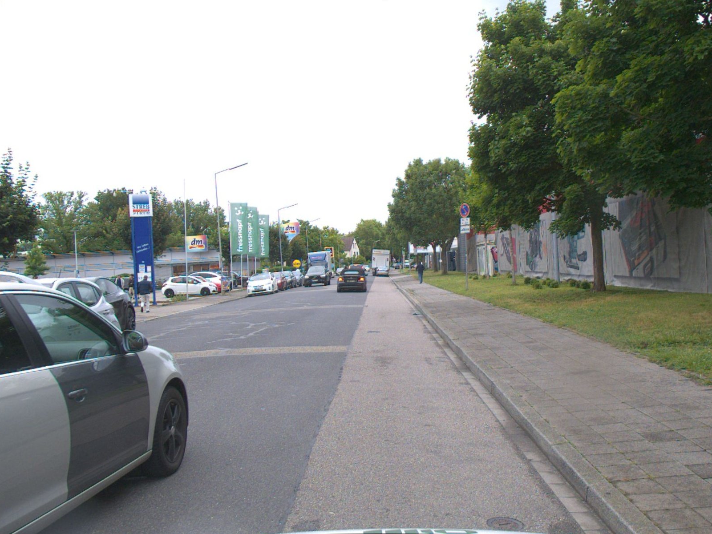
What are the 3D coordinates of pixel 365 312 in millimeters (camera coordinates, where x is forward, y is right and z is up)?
(23412, 317, -1421)

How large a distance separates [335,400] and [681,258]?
16.0m

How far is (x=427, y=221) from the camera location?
62.7 m

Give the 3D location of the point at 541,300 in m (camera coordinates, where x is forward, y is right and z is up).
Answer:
(21.18, 5.51, -0.94)

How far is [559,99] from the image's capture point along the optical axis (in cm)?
1285

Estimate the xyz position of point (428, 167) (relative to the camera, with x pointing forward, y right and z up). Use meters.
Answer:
(64.58, 6.57, 8.56)

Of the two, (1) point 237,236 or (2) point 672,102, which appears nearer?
(2) point 672,102

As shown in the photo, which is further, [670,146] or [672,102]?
[670,146]

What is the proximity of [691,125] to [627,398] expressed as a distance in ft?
25.7

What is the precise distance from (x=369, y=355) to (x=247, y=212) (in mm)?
47700

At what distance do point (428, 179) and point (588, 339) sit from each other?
52.6 metres

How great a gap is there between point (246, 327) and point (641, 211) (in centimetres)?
1357

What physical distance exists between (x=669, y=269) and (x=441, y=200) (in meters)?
41.7

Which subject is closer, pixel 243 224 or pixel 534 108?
pixel 534 108

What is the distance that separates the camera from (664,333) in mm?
10818

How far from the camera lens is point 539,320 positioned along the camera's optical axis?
15543 mm

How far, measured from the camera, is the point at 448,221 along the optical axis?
250 feet

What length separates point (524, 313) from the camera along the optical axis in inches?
690

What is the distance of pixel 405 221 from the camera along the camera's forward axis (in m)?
64.6

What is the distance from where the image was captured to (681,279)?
67.8 ft

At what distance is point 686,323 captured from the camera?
1165 centimetres

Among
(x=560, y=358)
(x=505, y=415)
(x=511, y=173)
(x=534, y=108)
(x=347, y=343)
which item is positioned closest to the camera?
(x=505, y=415)

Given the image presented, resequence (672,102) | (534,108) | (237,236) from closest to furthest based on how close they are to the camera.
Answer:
(672,102) < (534,108) < (237,236)
